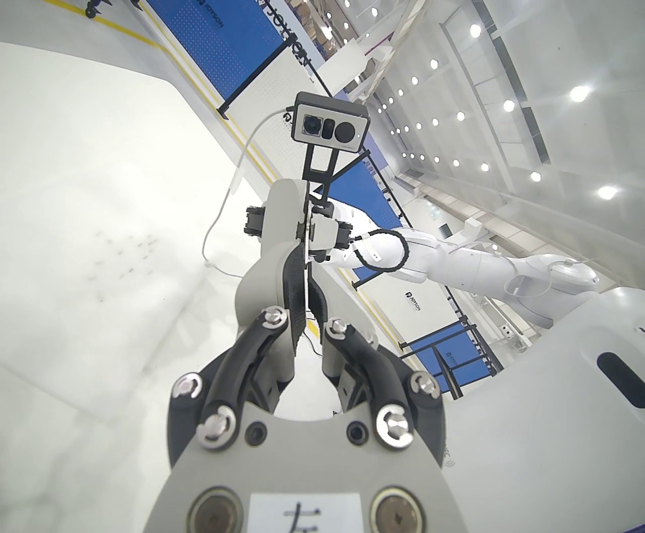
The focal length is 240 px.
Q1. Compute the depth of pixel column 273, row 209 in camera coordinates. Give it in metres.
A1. approx. 0.16m

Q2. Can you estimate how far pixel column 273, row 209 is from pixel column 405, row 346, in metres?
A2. approx. 4.70m

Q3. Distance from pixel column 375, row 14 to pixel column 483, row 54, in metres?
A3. approx. 3.16m

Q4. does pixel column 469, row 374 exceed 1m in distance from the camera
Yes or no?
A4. yes

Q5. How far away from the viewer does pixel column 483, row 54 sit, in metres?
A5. approx. 5.08m

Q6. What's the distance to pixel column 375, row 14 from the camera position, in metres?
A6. approx. 6.11m

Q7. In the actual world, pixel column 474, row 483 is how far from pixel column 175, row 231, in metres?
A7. approx. 0.55m

